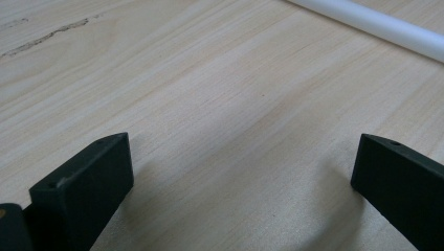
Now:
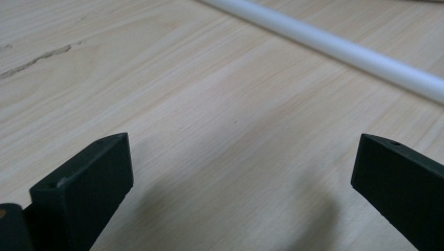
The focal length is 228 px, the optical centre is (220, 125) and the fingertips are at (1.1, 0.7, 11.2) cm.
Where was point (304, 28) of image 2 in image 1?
[333, 0]
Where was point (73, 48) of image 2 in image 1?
[91, 22]
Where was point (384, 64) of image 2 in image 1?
[420, 36]
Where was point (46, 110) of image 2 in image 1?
[66, 83]
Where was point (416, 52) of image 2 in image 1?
out of view
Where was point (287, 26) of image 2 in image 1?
out of view
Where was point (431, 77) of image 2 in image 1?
out of view
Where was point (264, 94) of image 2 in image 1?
[290, 68]
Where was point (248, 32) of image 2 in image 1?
[273, 6]
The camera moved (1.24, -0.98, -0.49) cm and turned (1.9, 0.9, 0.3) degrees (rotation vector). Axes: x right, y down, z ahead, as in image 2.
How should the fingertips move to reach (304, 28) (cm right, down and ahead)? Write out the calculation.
Same point in image 1: (333, 0)
Lens distortion: small
Corrected for the turn = (333, 0) rotated by (-1.9, -0.9, -0.3) degrees = (326, 10)
Disparity in x = 326 − 304 = 22 px
Pixels from centre = 326 − 220 = 106 px
Depth = (focal length × move right − pixels from centre × move ahead) ÷ disparity = (228 × 1.24 − 106 × (-0.49)) ÷ 22 = (282.72 − (-51.94)) ÷ 22 = 334.66 ÷ 22 = 15.2 cm
Right of the camera = (x − centre x) × depth ÷ focal length = (304 − 220) × 15.2 ÷ 228 = 5.6 cm
Down from the camera = (y − centre y) × depth ÷ focal length = (28 − 125) × 15.2 ÷ 228 = -6.5 cm
From the fingertips = (right, down, depth) − fingertips = (5.6, -6.5, 15.2) − (1.1, 0.7, 11.2) = (4.5, -7.2, 4.0) cm
Would the fingertips close on that exact spot? no
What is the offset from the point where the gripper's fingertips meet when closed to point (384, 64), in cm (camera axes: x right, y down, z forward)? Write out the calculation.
Same point in image 1: (420, 36)
Lens distortion: small
Corrected for the turn = (420, 36) rotated by (-1.9, -0.9, -0.3) degrees = (411, 45)
Disparity in x = 411 − 384 = 27 px
Pixels from centre = 411 − 220 = 191 px
Depth = (focal length × move right − pixels from centre × move ahead) ÷ disparity = (228 × 1.24 − 191 × (-0.49)) ÷ 27 = (282.72 − (-93.59)) ÷ 27 = 376.31 ÷ 27 = 13.9 cm
Right of the camera = (x − centre x) × depth ÷ focal length = (384 − 220) × 13.9 ÷ 228 = 10.0 cm
Down from the camera = (y − centre y) × depth ÷ focal length = (64 − 125) × 13.9 ÷ 228 = -3.7 cm
From the fingertips = (right, down, depth) − fingertips = (10.0, -3.7, 13.9) − (1.1, 0.7, 11.2) = (8.9, -4.4, 2.7) cm
Would the fingertips close on that exact spot? no
